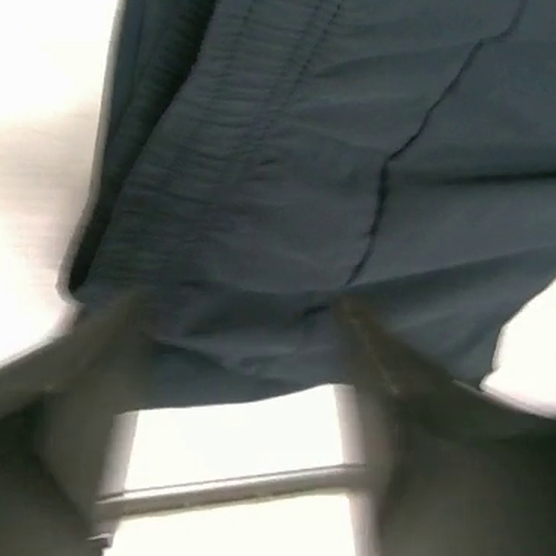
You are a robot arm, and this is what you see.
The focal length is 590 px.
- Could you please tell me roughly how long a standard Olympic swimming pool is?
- A standard Olympic swimming pool is 50 metres long.
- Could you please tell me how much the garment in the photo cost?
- I'm afraid I can't tell what it cost from the photo.
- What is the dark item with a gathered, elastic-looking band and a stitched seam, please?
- A piece of clothing, probably shorts
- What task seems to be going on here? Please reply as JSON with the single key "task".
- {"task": "handling a garment with a gripper, perhaps to pick it up or fold it"}
- tcp to the shorts near column 421, row 98 along the approach axis, how far
(Unit: cm)
- about 10.7 centimeters
